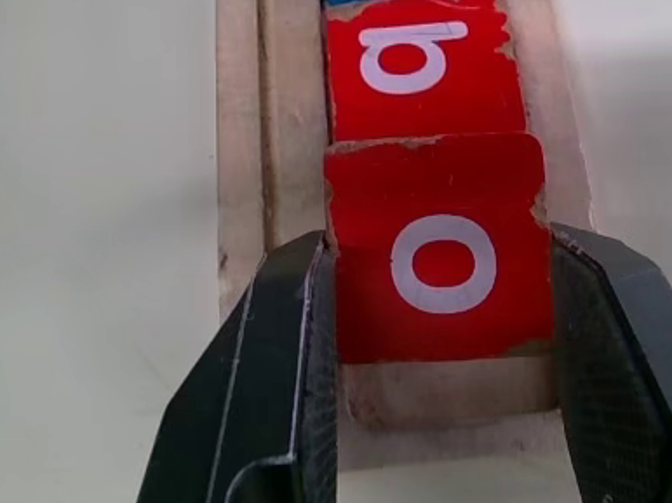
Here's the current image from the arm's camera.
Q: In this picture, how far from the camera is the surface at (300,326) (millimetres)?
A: 72
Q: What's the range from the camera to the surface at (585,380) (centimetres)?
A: 8.2
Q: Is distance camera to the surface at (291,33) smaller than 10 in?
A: Yes
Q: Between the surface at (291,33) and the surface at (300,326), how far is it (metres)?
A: 0.065
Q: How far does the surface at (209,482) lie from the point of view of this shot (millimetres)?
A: 59
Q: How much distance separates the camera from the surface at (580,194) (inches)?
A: 4.3
